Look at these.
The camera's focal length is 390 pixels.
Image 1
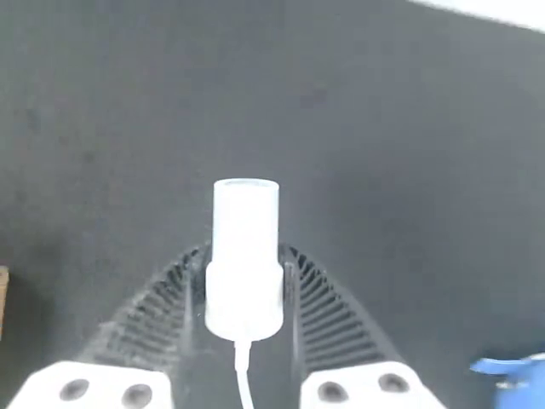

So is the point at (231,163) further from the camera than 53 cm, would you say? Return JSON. {"answer": false}
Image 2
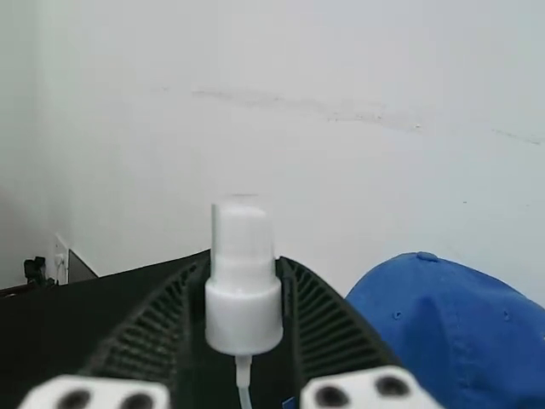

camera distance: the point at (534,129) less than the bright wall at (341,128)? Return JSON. {"answer": true}
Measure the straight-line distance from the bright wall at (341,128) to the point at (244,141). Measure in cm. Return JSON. {"answer_cm": 16.4}
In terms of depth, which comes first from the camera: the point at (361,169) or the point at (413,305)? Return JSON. {"answer": "point at (413,305)"}
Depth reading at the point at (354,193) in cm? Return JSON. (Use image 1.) {"answer_cm": 29.9}
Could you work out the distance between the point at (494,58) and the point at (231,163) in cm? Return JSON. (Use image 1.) {"answer_cm": 26.7}
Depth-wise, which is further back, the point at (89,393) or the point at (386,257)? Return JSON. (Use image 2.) {"answer": "point at (386,257)"}
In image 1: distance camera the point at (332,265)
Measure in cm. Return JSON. {"answer_cm": 28.4}
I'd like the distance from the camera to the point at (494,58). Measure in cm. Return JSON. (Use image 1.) {"answer_cm": 35.7}
